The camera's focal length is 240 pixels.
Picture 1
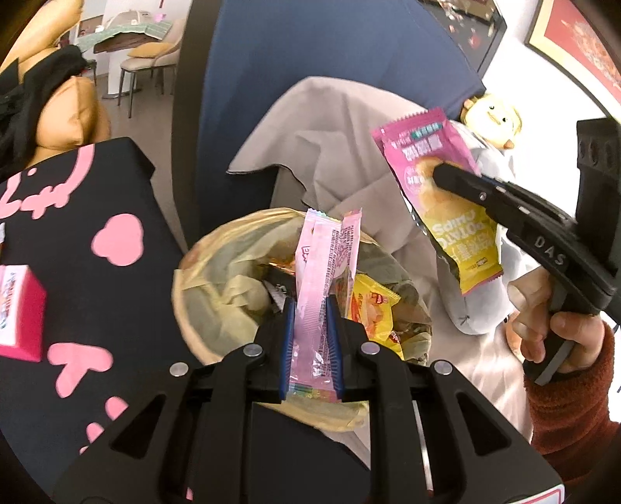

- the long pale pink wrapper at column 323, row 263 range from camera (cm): 13.4
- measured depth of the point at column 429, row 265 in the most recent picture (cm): 36.6
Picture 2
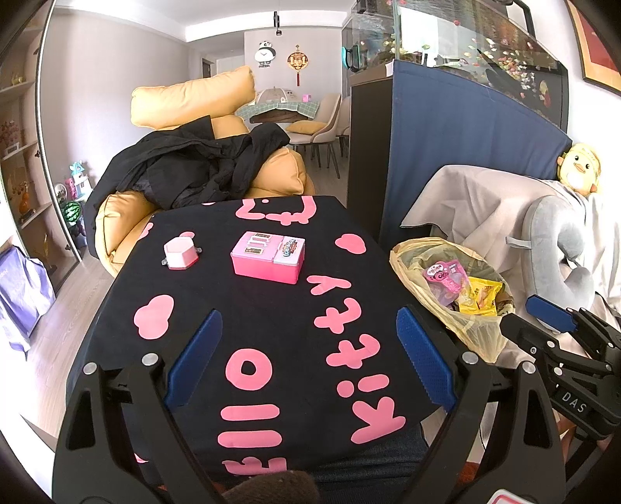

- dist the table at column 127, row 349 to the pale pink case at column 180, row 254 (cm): 19.4
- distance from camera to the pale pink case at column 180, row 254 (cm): 38.0
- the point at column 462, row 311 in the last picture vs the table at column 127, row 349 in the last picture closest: table at column 127, row 349 in the last picture
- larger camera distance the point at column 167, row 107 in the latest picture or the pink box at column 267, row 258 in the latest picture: point at column 167, row 107 in the latest picture
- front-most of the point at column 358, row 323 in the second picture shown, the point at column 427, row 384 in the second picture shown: point at column 427, row 384 in the second picture shown
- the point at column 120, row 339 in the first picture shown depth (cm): 13.7
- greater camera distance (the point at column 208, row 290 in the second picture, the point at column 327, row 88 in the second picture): point at column 327, row 88 in the second picture
